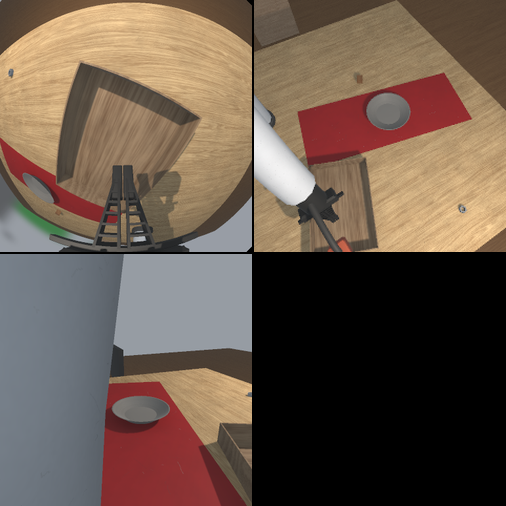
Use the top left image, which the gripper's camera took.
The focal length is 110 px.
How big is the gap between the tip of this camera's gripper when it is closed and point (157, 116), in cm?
10.4

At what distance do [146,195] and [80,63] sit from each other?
12.05 inches

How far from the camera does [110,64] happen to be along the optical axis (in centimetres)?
15.6

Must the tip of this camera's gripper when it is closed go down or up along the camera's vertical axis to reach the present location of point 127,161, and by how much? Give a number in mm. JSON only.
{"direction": "down", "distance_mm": 25}

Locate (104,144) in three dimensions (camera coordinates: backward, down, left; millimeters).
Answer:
(-197, 34, 40)

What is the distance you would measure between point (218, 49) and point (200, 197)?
15.32 inches

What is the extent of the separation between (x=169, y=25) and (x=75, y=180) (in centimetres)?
38.8

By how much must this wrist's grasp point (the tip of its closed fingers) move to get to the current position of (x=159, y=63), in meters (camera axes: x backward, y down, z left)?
(-0.043, -0.141, -0.057)

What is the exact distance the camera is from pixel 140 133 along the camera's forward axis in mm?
185

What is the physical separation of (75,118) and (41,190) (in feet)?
1.243

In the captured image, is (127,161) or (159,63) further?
(127,161)

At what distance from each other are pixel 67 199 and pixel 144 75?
42.0 cm

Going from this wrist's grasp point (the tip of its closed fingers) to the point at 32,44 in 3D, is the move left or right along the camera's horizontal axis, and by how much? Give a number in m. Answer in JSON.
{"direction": "left", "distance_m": 0.218}

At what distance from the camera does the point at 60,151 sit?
172 millimetres

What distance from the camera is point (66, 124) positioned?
0.157 metres

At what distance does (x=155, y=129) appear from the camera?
0.180 metres

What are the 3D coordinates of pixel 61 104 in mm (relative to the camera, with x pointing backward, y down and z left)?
(-183, -41, 123)

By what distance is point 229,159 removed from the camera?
19.1cm

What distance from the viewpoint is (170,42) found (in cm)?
13.5

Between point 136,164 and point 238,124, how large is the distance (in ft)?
0.854

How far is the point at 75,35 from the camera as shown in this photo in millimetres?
139

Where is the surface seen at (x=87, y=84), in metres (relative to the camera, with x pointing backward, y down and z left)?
(-0.166, -0.069, 0.063)

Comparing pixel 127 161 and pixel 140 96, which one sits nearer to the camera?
pixel 140 96

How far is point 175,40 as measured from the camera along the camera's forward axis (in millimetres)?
132
